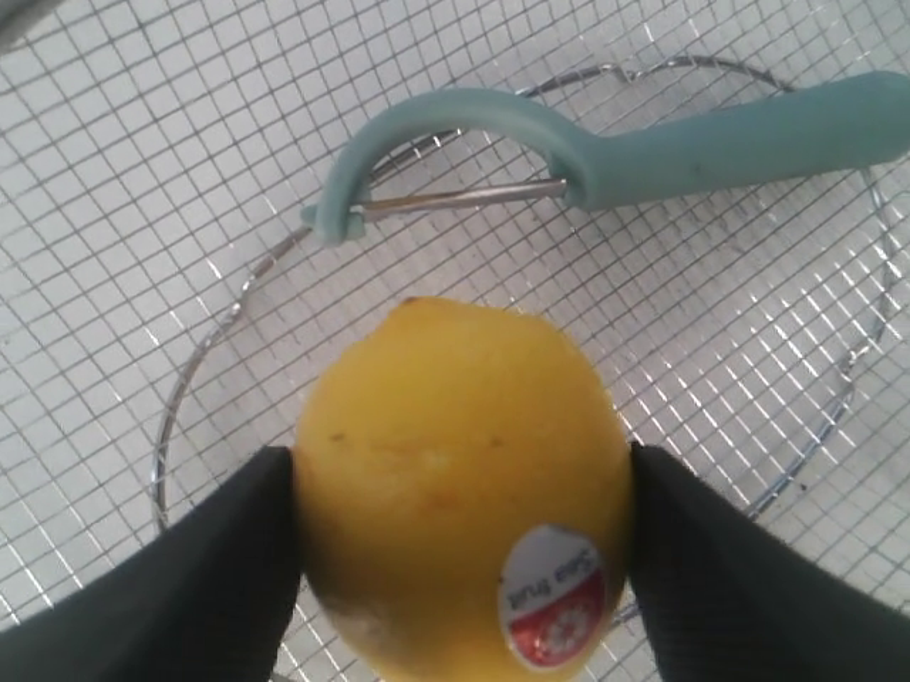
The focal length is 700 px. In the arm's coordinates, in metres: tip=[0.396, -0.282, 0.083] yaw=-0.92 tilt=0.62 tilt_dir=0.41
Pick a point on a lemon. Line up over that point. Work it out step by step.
Lemon: pixel (462, 482)
Going straight down, the gripper lands at: (462, 496)
Error right in the picture ≈ -0.005 m
Error up in the picture ≈ 0.002 m
Picture right, in the arm's axes = (cos(yaw), sin(yaw)) = (cos(-0.92), sin(-0.92)) = (0.606, -0.796)
Picture up, in the arm's axes = (-sin(yaw), cos(yaw)) = (0.796, 0.606)
Move = error right · picture right + error up · picture up = -0.005 · (0.606, -0.796) + 0.002 · (0.796, 0.606) = (-0.001, 0.005) m
Target = tip + move = (0.396, -0.282) + (-0.001, 0.005) = (0.395, -0.277) m
Distance to move = √((-0.001)² + 0.005²) = 0.005 m
Lined up already (within 0.02 m)? 0.005 < 0.02, so yes
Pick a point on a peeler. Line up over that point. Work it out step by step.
Peeler: pixel (684, 151)
Going straight down, the gripper lands at: (462, 496)
Error right in the picture ≈ 0.058 m
Error up in the picture ≈ 0.080 m
Picture right, in the arm's axes = (cos(yaw), sin(yaw)) = (cos(-0.92), sin(-0.92)) = (0.606, -0.796)
Picture up, in the arm's axes = (-sin(yaw), cos(yaw)) = (0.796, 0.606)
Move = error right · picture right + error up · picture up = 0.058 · (0.606, -0.796) + 0.080 · (0.796, 0.606) = (0.099, 0.002) m
Target = tip + move = (0.396, -0.282) + (0.099, 0.002) = (0.495, -0.280) m
Distance to move = √(0.099² + 0.002²) = 0.099 m
Lined up already (within 0.02 m)? 0.099 ≥ 0.02, so no
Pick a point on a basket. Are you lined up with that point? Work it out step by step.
Basket: pixel (115, 213)
Going straight down, the gripper lands at: (462, 496)
Error right in the picture ≈ -0.068 m
Error up in the picture ≈ 0.056 m
Picture right, in the arm's axes = (cos(yaw), sin(yaw)) = (cos(-0.92), sin(-0.92)) = (0.606, -0.796)
Picture up, in the arm's axes = (-sin(yaw), cos(yaw)) = (0.796, 0.606)
Move = error right · picture right + error up · picture up = -0.068 · (0.606, -0.796) + 0.056 · (0.796, 0.606) = (0.003, 0.088) m
Target = tip + move = (0.396, -0.282) + (0.003, 0.088) = (0.399, -0.194) m
Distance to move = √(0.003² + 0.088²) = 0.088 m
Lined up (within 0.02 m)? 0.088 ≥ 0.02, so no
